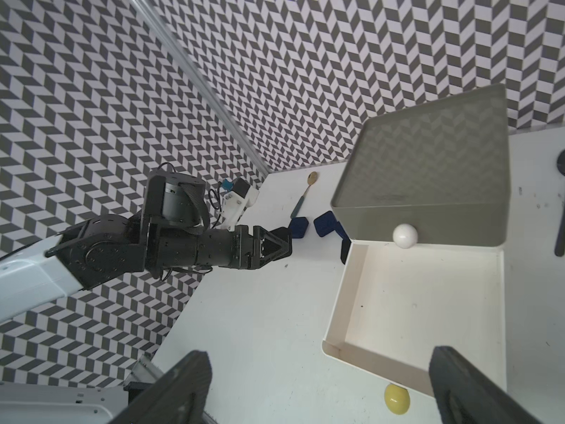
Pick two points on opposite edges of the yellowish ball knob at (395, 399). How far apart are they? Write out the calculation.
True size ≈ 2.8 cm
Edge pixels: (384, 395), (409, 404)
Size in pixels = sqrt((409 - 384)^2 + (404 - 395)^2) = 27 px
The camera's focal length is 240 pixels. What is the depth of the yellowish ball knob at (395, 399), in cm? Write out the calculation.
Distance from the camera = focal length * true size / size in pixels = 240 * 2.8 / 27 = 24.9 cm
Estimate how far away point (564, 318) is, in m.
0.304
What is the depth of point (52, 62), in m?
0.517
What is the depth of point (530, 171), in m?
0.439
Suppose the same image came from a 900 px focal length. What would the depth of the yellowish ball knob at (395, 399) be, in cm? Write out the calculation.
Distance from the camera = focal length * true size / size in pixels = 900 * 2.8 / 27 = 93.3 cm
